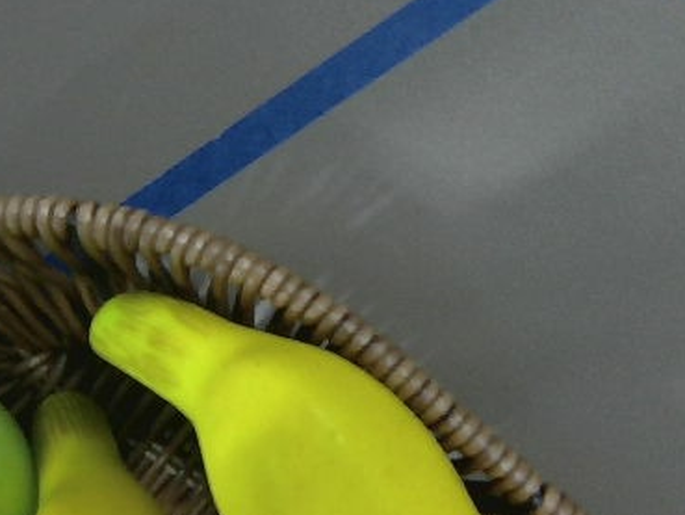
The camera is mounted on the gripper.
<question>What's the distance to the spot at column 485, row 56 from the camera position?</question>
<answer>0.187 meters</answer>
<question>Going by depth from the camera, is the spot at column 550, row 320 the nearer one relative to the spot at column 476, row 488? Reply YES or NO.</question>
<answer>NO</answer>
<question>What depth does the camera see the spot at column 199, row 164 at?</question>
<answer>0.202 meters</answer>
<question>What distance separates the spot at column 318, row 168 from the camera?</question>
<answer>0.198 meters</answer>
